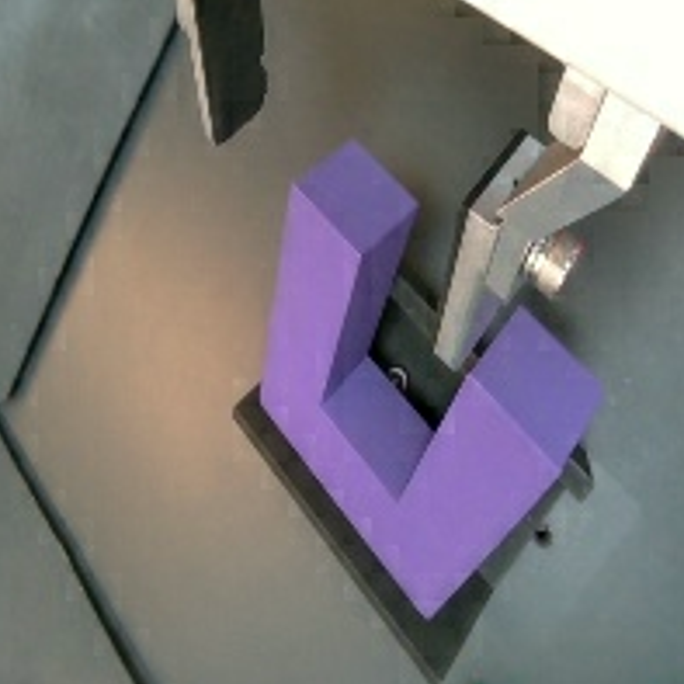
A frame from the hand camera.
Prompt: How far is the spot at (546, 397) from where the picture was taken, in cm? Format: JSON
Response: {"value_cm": 15.3}

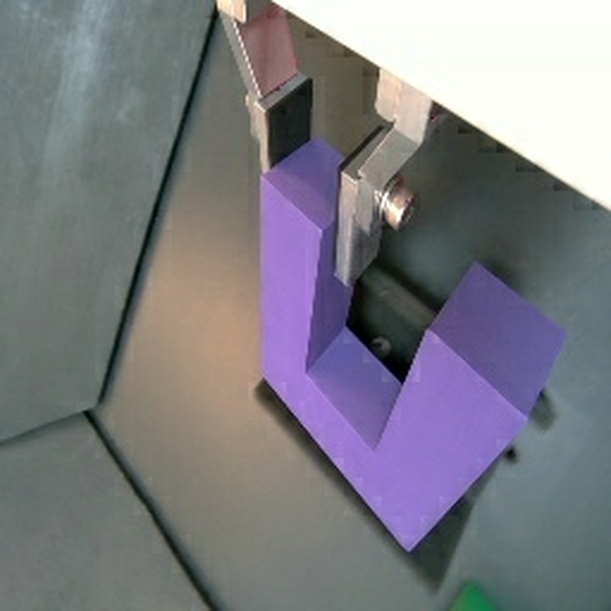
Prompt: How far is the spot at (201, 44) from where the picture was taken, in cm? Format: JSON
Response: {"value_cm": 26.4}

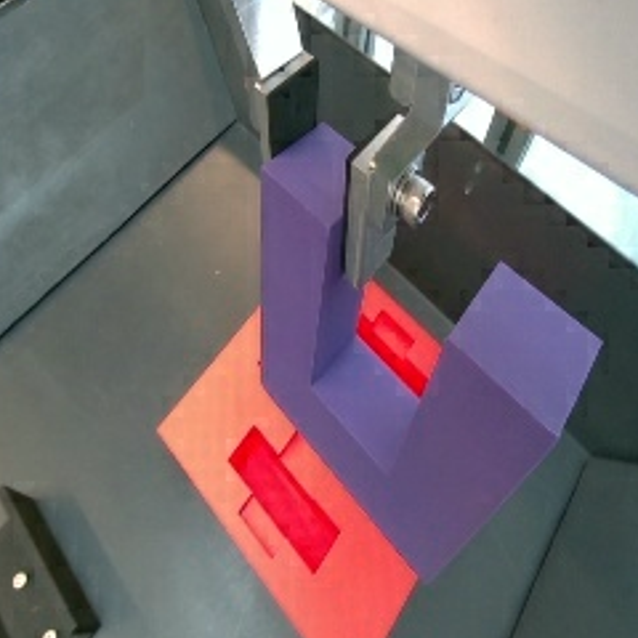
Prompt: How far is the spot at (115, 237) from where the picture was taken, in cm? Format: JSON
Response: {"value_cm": 51.1}

